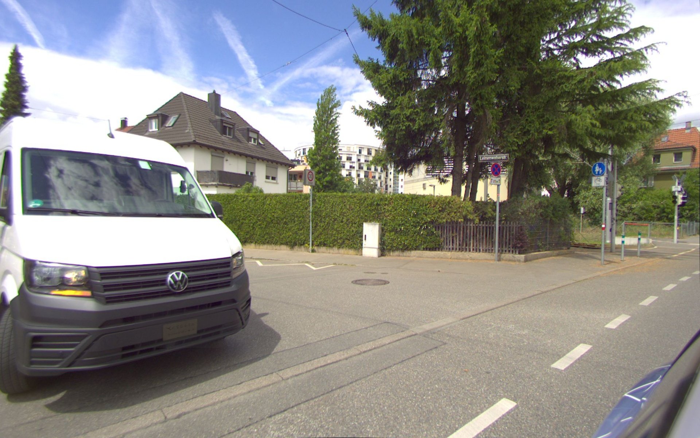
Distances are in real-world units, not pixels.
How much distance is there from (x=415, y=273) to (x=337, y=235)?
539 centimetres

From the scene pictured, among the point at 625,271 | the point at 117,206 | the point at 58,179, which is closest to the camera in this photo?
the point at 117,206

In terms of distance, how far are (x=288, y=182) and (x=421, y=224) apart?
80.2 feet

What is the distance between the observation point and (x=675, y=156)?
142 feet

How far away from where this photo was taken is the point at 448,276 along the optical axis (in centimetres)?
867

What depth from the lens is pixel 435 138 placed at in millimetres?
12324

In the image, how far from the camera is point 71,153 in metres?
3.82

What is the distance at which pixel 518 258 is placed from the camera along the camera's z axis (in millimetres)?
11366

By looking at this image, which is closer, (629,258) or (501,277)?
(501,277)

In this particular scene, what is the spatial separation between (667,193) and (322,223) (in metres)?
35.9

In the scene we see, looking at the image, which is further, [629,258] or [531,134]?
[629,258]

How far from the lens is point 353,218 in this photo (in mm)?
13477

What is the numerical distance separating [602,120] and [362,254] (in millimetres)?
9150

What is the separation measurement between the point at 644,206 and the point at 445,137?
33.7 m

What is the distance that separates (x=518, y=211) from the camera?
1120 cm

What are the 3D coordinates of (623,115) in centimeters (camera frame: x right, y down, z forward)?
(1010, -345, 1314)

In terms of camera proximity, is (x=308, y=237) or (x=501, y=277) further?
(x=308, y=237)

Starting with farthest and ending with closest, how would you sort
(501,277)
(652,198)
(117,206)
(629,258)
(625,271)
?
1. (652,198)
2. (629,258)
3. (625,271)
4. (501,277)
5. (117,206)

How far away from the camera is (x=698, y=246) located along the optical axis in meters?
19.3

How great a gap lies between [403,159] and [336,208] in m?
3.50

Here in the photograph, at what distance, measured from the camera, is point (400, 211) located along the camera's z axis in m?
12.7

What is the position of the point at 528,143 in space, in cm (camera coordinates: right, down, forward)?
(721, -269, 1424)

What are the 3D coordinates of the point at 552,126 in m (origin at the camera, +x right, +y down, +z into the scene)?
(6.50, -2.66, 11.34)
